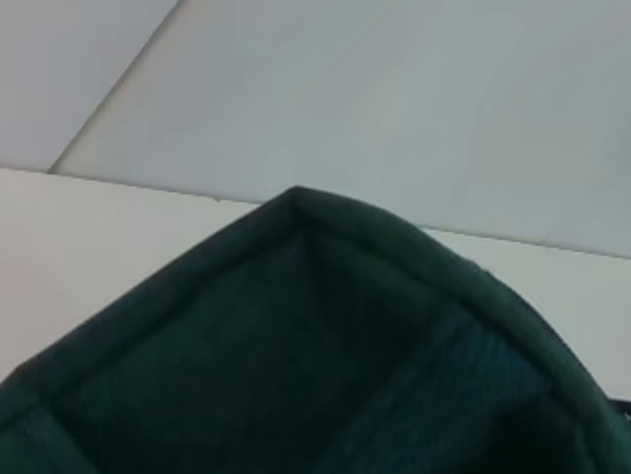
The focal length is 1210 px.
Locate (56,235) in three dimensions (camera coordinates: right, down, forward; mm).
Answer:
(-97, -1, 462)

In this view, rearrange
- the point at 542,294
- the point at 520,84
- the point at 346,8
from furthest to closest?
1. the point at 542,294
2. the point at 520,84
3. the point at 346,8

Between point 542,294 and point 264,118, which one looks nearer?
point 264,118

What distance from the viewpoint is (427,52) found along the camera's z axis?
53.7cm

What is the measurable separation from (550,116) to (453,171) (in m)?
0.060

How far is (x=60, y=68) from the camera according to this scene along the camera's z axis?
0.438 meters

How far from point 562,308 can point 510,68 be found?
0.211 metres

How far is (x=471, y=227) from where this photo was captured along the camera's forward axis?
0.711 metres

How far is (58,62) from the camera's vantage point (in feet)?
1.424

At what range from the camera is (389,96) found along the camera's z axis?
55.2cm

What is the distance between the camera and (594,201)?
76.3 cm

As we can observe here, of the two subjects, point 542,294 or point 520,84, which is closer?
point 520,84

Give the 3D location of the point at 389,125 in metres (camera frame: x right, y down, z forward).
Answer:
(0.035, -0.053, 0.574)

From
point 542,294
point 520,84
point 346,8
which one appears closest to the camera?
point 346,8

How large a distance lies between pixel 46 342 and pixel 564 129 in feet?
1.139

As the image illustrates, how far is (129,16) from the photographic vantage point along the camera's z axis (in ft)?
1.415

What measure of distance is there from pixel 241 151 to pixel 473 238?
232mm

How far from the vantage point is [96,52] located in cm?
43.9

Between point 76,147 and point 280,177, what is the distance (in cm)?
11.7

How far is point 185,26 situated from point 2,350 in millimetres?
135

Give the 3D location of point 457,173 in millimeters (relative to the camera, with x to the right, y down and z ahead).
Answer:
(76, -34, 647)

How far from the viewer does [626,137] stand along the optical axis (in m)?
0.706
